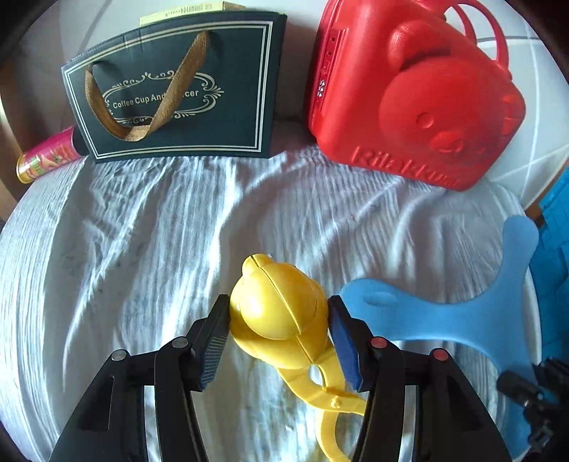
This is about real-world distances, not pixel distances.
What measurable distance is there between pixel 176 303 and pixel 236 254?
0.081m

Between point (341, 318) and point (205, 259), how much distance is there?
0.549ft

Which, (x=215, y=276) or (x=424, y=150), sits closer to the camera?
(x=215, y=276)

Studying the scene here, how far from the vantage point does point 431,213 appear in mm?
297

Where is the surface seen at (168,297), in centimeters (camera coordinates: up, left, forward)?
(-5.4, 11.2, 19.3)

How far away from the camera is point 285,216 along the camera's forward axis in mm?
257

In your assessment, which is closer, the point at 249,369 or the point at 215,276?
the point at 249,369

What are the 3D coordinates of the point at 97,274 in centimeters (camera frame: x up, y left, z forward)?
(-3.8, 21.7, 19.1)

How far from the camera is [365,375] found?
0.197 feet

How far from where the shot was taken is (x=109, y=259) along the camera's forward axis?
203 millimetres

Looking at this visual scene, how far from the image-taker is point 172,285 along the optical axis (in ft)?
0.656

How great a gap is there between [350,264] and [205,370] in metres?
0.197

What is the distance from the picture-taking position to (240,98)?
0.753ft

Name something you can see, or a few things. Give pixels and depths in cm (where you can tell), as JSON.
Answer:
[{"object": "wrinkled white cloth", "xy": [142, 248], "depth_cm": 21.5}, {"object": "pink tube", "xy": [46, 157]}, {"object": "red bear-face container", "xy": [413, 103], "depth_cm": 18.5}]

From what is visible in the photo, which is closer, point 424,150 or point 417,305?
point 417,305

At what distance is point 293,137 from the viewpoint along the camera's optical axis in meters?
0.343

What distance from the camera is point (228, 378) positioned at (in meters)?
0.163

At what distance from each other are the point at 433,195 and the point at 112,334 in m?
0.513
